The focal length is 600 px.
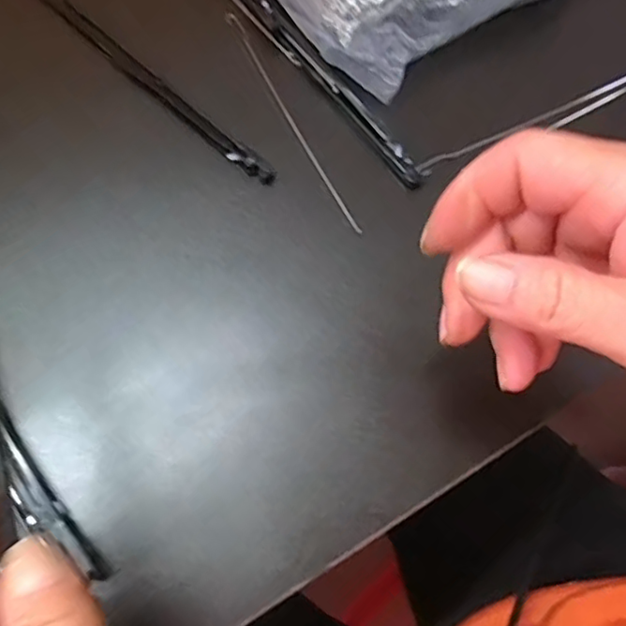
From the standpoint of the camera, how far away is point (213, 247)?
0.980ft

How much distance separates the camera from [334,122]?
13.10 inches

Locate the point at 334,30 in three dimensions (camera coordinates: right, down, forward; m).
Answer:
(0.011, -0.152, 0.326)

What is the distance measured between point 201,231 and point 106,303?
5.8 centimetres

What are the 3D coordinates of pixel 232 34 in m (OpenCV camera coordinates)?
(-0.047, -0.165, 0.356)

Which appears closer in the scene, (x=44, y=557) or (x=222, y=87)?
(x=44, y=557)

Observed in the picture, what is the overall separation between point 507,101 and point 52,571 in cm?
46.3

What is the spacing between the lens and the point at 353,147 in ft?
1.072

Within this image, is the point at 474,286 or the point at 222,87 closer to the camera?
the point at 474,286

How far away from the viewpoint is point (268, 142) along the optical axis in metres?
0.326

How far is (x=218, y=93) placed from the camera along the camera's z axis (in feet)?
1.111

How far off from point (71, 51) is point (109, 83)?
0.035 meters

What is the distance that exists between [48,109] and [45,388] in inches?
6.37

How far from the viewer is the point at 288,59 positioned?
0.350 m

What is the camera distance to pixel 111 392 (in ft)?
0.900

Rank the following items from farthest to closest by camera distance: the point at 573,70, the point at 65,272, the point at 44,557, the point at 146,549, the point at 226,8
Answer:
1. the point at 573,70
2. the point at 226,8
3. the point at 65,272
4. the point at 146,549
5. the point at 44,557

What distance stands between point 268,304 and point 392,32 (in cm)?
15.4

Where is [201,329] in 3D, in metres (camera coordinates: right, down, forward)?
(-0.053, 0.008, 0.288)

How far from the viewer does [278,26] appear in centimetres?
35.0

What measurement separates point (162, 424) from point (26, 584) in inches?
4.52

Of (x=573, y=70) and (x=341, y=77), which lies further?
(x=573, y=70)

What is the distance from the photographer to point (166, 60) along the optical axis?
1.139ft

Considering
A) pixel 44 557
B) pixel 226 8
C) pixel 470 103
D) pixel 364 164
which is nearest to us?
pixel 44 557
